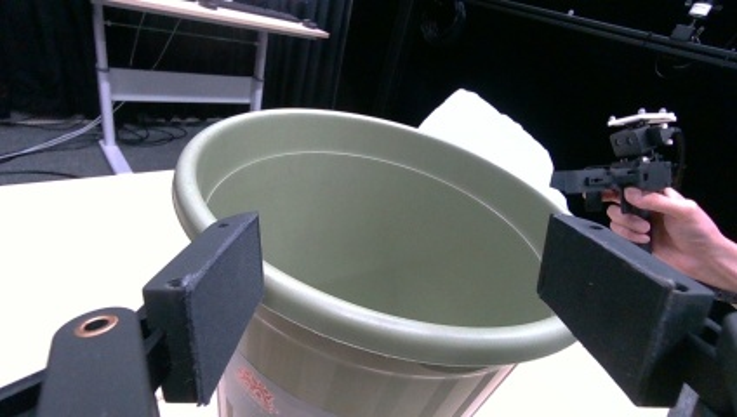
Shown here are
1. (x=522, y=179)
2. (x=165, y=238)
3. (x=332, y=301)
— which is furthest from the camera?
(x=165, y=238)

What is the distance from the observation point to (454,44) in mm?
1621

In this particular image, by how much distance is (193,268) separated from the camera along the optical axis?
0.215ft

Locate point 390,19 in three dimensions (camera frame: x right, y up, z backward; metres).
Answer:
(0.096, 0.846, -1.683)

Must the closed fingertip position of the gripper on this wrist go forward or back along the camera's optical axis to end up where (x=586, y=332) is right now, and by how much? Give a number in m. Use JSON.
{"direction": "back", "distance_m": 0.029}

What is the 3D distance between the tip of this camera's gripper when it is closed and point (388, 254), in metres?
0.19

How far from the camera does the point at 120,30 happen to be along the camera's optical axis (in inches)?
70.08

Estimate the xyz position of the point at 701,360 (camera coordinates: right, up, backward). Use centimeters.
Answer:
(5.5, -2.5, -6.2)

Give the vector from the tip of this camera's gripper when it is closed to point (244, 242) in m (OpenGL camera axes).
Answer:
(-0.038, 0.000, 0.029)

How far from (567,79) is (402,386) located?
1.42m

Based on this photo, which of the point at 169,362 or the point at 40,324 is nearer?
the point at 169,362

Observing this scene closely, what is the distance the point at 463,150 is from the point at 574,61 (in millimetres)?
1240

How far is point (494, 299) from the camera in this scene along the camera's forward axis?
0.24m

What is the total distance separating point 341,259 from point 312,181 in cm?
6.8

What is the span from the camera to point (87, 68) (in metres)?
1.85

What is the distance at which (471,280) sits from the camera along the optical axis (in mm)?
266

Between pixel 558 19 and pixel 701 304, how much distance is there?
1.47 metres

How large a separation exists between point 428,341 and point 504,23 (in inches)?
63.11

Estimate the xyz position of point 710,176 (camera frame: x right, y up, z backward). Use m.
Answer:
(0.967, 0.092, -1.061)

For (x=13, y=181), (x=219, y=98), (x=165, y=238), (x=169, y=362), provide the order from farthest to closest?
(x=219, y=98) → (x=13, y=181) → (x=165, y=238) → (x=169, y=362)

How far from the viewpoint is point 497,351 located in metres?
0.12

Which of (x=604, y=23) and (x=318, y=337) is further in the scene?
(x=604, y=23)

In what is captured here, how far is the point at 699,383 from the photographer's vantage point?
0.208ft

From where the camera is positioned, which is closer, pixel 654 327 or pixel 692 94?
pixel 654 327

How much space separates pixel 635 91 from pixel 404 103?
0.94m

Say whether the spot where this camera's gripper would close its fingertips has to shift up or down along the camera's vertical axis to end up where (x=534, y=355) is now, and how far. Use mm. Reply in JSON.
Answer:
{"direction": "down", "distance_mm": 42}

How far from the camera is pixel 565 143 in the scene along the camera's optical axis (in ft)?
4.29
